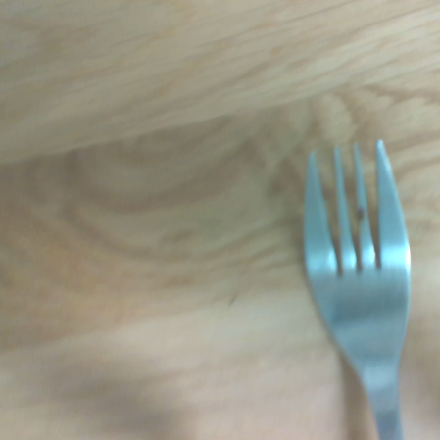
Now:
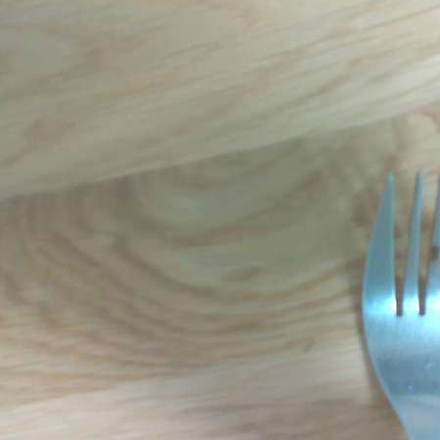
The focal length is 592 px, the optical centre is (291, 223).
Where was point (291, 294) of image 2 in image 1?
[220, 253]
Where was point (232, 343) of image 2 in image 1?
[167, 298]
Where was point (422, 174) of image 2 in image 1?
[336, 147]
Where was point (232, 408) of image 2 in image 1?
[166, 358]
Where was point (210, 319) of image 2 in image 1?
[147, 277]
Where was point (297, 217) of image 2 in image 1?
[225, 184]
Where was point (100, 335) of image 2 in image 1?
[47, 292]
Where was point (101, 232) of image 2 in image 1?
[51, 200]
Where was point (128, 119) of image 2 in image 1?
[78, 100]
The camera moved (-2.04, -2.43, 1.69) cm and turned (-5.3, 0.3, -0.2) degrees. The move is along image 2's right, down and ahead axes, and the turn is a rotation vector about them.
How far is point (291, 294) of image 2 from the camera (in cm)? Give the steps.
Match in image 1: (220, 253)
Lens distortion: small
Corrected for the turn = (220, 253) rotated by (5.3, -0.3, 0.2) degrees = (217, 198)
Parallax in y = 198 − 294 = -96 px
Pixels from centre = 198 − 223 = -25 px
Depth = (focal length × move down − pixels from centre × move ahead) ÷ parallax = (592 × (-2.43) − (-25) × 1.69) ÷ (-96) = (-1438.56 − (-42.25)) ÷ (-96) = -1396.31 ÷ (-96) = 14.5 cm
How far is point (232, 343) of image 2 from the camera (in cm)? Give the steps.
Match in image 1: (167, 298)
Lens distortion: small
Corrected for the turn = (167, 298) rotated by (5.3, -0.3, 0.2) degrees = (165, 242)
Parallax in y = 242 − 343 = -101 px
Pixels from centre = 242 − 223 = 19 px
Depth = (focal length × move down − pixels from centre × move ahead) ÷ parallax = (592 × (-2.43) − 19 × 1.69) ÷ (-101) = (-1438.56 − 32.11) ÷ (-101) = -1470.67 ÷ (-101) = 14.6 cm
